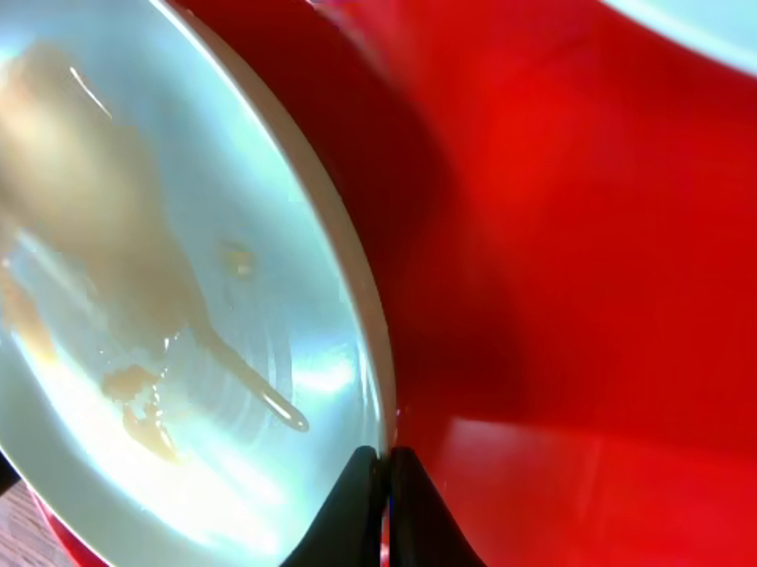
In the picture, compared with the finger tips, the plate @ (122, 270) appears higher.
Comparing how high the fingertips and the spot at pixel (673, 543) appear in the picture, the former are higher.
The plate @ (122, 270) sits 0.088 metres from the gripper's fingertips.
